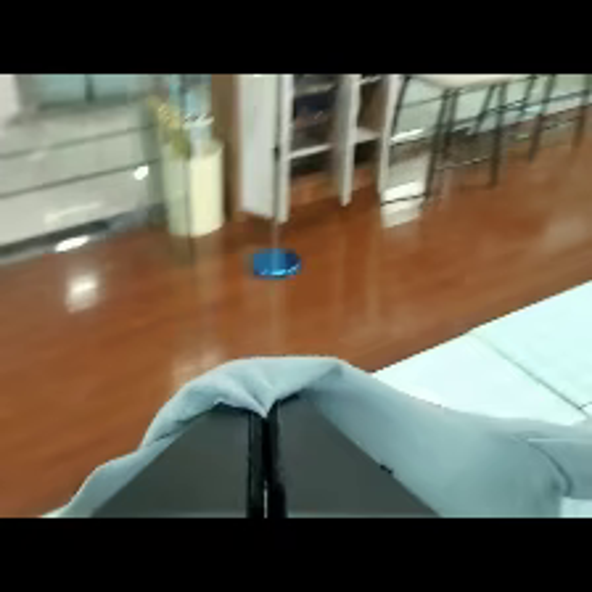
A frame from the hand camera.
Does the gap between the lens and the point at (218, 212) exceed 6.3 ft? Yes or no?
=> yes
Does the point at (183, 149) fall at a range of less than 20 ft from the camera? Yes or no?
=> yes
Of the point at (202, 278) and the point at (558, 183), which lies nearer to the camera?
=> the point at (202, 278)
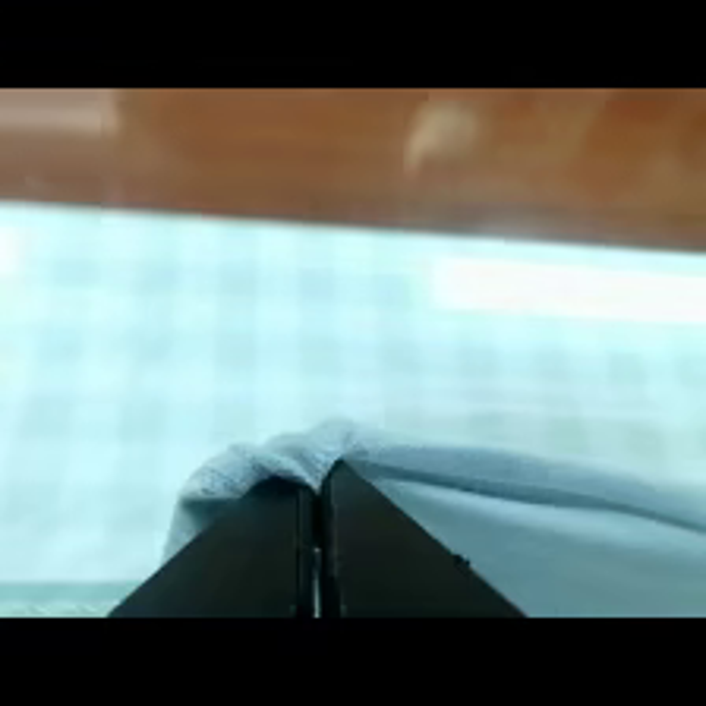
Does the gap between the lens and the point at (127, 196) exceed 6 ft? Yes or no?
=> no
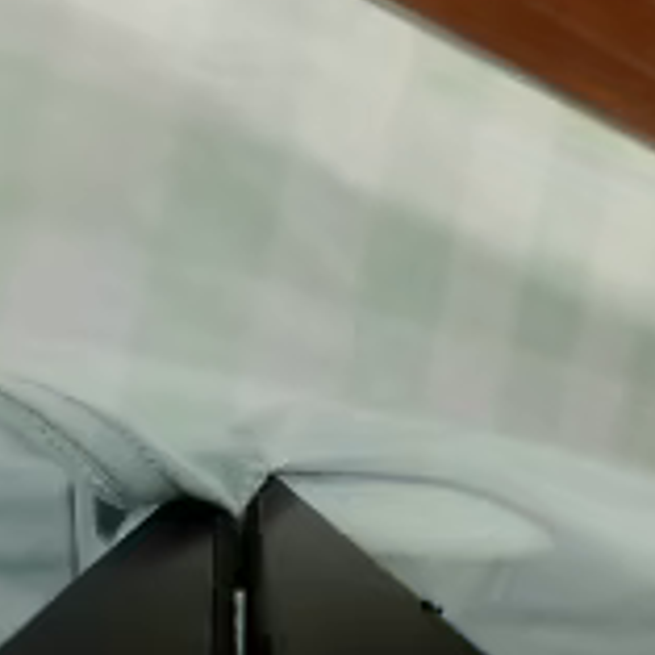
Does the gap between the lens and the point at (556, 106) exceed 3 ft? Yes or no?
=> no
